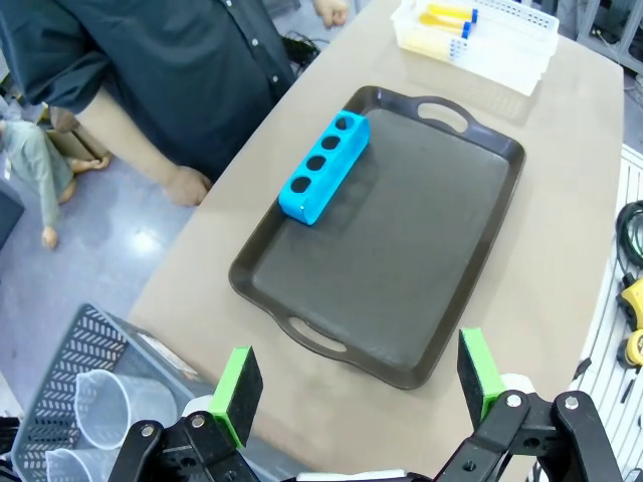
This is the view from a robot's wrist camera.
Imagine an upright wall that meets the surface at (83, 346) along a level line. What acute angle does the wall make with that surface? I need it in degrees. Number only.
3
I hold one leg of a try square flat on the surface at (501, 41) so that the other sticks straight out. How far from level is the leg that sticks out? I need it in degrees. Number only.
86
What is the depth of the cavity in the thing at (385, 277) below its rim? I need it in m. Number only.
0.025
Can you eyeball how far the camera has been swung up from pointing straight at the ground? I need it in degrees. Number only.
24
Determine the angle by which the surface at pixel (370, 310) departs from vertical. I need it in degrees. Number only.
89
